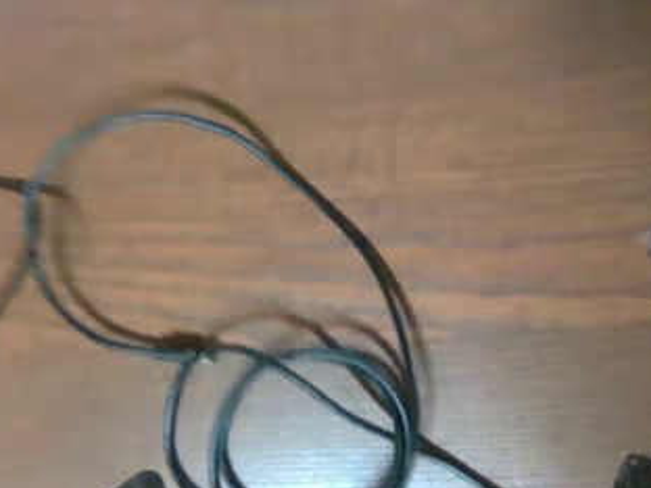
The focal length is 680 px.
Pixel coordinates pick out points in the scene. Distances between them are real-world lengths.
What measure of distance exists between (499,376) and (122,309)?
0.214 metres

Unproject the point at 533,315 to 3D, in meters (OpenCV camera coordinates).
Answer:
(0.109, 0.038, 0.347)

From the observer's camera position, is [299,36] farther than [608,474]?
Yes

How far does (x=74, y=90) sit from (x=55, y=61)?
21mm

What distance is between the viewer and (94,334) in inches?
15.50

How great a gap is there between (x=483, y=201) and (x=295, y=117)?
4.41 inches

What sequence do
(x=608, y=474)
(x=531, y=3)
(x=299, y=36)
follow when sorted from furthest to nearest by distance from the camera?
1. (x=299, y=36)
2. (x=531, y=3)
3. (x=608, y=474)

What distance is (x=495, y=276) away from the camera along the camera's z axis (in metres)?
0.352

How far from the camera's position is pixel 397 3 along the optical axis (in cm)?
37.0

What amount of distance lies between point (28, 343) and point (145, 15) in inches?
7.86

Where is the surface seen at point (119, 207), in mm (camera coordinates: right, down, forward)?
(-115, -20, 395)

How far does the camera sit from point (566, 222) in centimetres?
34.7

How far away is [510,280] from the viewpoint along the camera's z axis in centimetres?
35.0

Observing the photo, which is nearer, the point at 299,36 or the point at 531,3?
the point at 531,3

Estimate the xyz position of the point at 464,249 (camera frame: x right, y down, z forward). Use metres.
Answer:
(0.074, 0.003, 0.356)

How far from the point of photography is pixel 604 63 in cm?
34.7

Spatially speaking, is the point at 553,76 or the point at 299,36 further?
the point at 299,36

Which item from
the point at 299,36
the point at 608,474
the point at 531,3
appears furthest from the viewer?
the point at 299,36

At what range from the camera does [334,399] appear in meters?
0.365

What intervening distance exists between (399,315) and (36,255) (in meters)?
0.213

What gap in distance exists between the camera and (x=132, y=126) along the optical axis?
397 mm

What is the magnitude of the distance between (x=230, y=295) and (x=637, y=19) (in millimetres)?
260

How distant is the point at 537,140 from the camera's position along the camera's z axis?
1.154ft
